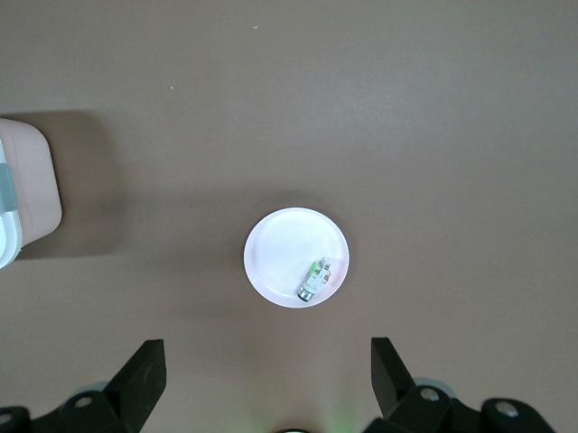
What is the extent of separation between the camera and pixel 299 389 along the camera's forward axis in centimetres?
68.6

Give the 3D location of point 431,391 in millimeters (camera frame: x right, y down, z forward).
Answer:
(42, 52, 105)

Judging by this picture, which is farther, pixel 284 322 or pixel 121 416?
pixel 284 322

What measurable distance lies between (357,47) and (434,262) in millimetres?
390

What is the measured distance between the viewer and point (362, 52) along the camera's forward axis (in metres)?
0.556

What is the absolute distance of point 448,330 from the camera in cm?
65.2

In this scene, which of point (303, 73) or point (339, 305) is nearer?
point (303, 73)

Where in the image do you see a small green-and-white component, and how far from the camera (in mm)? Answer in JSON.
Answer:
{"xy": [315, 279], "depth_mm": 603}

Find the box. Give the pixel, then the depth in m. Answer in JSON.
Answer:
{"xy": [27, 189], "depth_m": 0.522}

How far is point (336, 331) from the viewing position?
25.89 inches

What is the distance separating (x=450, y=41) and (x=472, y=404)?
67.1cm

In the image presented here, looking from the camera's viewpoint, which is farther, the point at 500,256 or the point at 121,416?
the point at 500,256

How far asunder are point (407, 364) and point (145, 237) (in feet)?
1.797

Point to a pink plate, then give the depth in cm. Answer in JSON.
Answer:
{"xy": [281, 240], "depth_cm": 61.8}

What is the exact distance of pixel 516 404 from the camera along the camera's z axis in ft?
0.311

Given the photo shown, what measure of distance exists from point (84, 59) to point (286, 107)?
13.46 inches

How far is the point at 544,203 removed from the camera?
0.598 meters

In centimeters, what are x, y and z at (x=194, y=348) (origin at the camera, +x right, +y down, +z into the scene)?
(-18.6, 25.3, 67.2)

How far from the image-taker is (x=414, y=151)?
23.08 inches

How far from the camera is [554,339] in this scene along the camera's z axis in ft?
2.133
